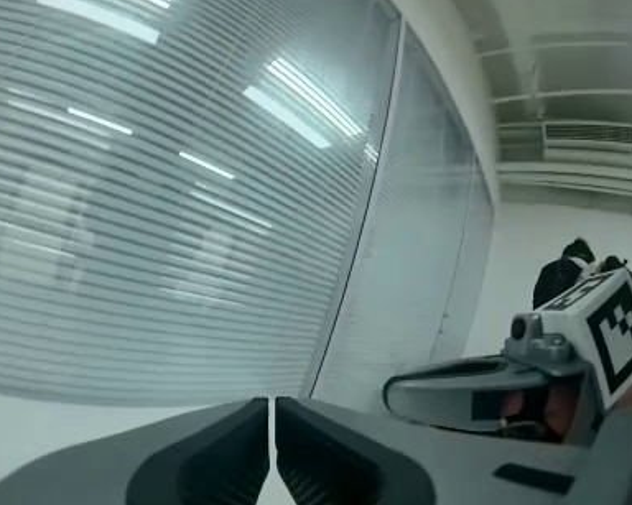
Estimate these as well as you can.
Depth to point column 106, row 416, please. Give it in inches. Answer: About 11.6 inches
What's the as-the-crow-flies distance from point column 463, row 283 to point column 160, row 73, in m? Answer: About 2.083 meters
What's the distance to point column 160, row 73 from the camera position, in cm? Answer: About 36.8 centimeters
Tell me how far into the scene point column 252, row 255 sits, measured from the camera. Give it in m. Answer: About 0.561 meters
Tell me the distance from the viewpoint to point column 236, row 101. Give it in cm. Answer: About 48.9 centimeters
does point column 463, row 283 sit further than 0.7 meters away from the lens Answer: Yep
